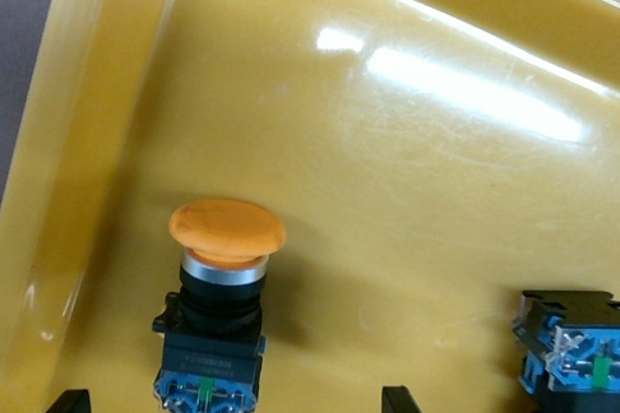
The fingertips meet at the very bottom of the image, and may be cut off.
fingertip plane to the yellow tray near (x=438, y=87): 1.8 centimeters
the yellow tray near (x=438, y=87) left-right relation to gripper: Right
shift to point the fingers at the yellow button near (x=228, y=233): 0.2 centimeters left, 5.5 centimeters up
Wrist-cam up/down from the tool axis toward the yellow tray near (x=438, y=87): Up
